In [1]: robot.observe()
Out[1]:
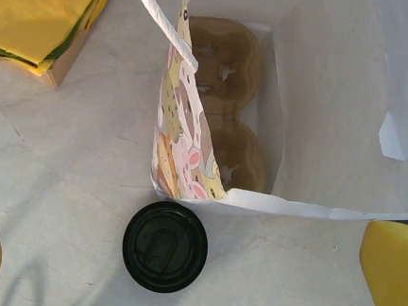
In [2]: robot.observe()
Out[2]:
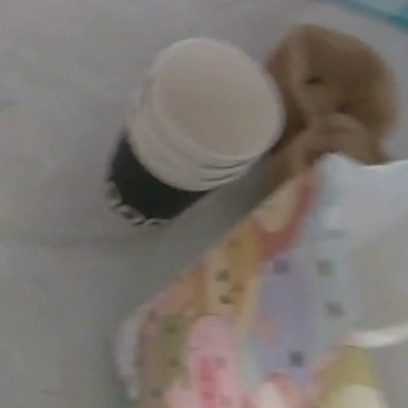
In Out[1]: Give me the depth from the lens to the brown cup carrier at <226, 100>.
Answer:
43.0 cm
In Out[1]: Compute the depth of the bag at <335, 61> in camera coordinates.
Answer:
31.9 cm
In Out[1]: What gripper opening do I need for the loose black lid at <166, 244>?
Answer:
9.0 cm
